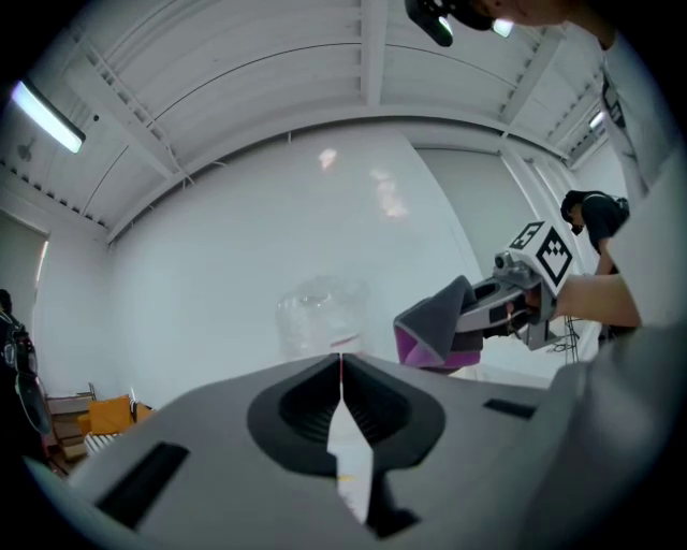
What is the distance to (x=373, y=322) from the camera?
30.17 inches

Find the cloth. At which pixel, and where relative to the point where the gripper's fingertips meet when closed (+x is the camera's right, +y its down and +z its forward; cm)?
[439,323], offset (11.3, 0.8, 7.4)

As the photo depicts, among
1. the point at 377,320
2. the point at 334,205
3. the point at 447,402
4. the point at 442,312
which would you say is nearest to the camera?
the point at 447,402

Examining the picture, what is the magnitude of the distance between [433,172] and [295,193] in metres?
1.181

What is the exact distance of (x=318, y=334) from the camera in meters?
0.373

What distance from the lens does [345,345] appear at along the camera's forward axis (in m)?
0.379

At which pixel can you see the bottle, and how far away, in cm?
[319,314], 39.6 cm

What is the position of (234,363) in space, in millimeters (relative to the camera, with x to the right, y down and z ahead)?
(-587, 476, 713)

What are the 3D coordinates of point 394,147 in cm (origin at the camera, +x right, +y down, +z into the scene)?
(40.3, -101.5, 106.2)

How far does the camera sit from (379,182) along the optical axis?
971 mm

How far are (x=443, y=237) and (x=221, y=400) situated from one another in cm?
108.2

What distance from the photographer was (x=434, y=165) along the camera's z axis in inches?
47.48

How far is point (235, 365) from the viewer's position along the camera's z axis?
710 millimetres

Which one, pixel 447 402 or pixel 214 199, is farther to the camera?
pixel 214 199

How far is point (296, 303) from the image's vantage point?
0.398 m

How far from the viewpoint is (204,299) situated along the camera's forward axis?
0.809 metres

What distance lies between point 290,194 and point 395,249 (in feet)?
2.444

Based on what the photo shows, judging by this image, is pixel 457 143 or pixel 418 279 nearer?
pixel 418 279

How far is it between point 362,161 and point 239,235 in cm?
97.6
